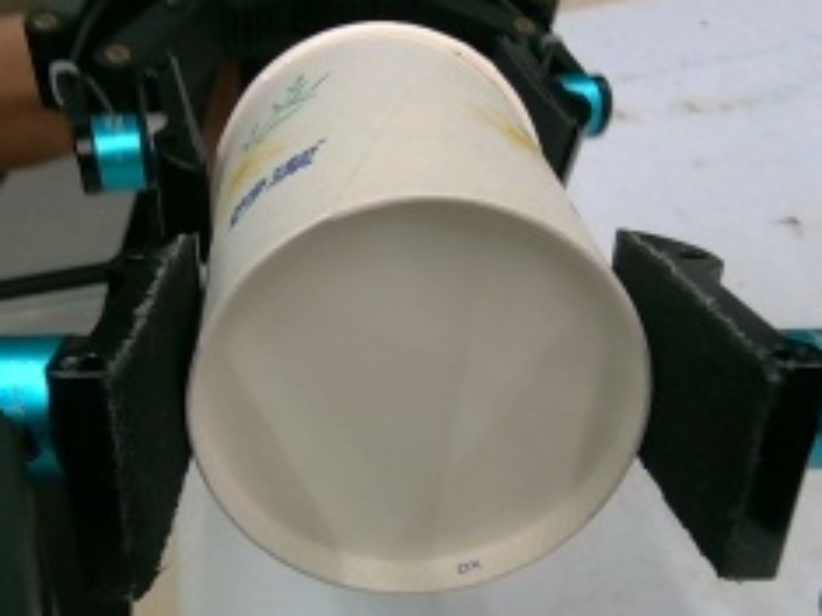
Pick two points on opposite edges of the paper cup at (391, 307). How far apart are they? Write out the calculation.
Real span ≈ 4.8 cm
Edge pixels: (212, 287), (643, 336)
Apparent span = √((643 − 212)² + (336 − 287)²) = 434 px
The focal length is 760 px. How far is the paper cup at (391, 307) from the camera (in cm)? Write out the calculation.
Distance = focal length × real span ÷ apparent span = 760 × 4.8 ÷ 434 = 8.4 cm
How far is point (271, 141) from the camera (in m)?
0.10
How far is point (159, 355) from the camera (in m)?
0.09
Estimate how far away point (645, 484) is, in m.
0.22
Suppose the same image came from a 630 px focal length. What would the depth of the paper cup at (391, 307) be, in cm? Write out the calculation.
Distance = focal length × real span ÷ apparent span = 630 × 4.8 ÷ 434 = 7.0 cm
